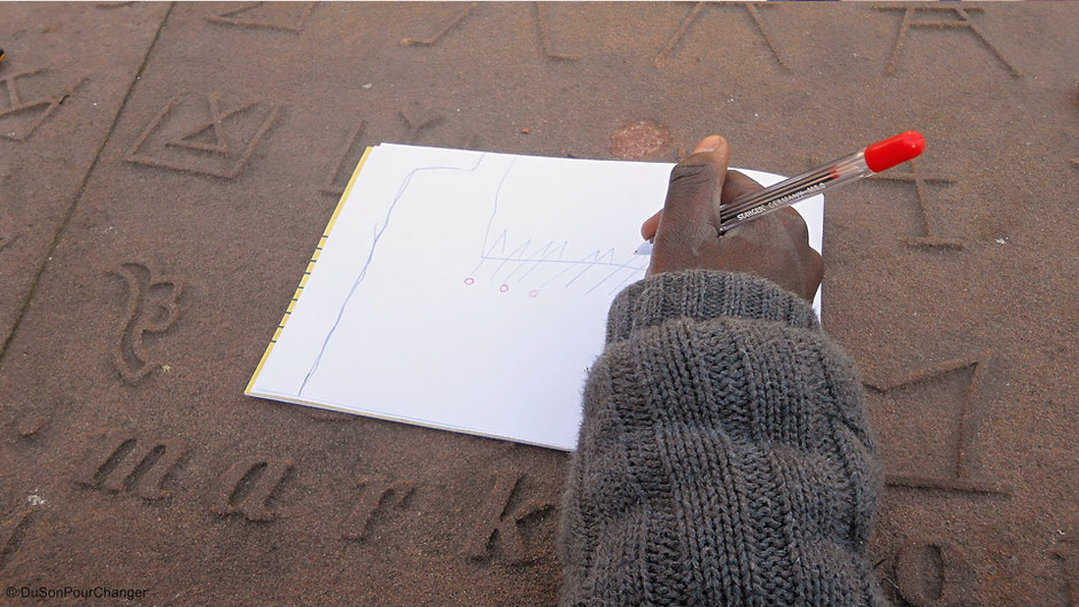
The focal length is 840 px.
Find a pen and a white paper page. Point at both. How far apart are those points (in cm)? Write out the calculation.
Pen: pixel (816, 181), depth ≈ 36.6 cm
White paper page: pixel (473, 292), depth ≈ 45.5 cm
Gap in the image plane ≈ 16.3 cm
Depth gap = 45.5 − 36.6 = 8.9 cm
Distance = √(gap in the image plane² + depth gap²) = √(16.3² + 8.9²) = 18.6 cm
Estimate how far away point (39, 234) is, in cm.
50.1
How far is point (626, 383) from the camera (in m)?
0.32
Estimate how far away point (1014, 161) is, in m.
0.48
